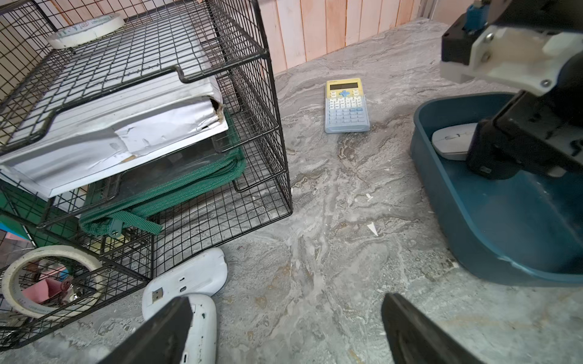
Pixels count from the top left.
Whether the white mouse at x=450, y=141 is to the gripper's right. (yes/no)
yes
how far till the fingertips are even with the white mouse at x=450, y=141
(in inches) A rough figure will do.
about 9 inches
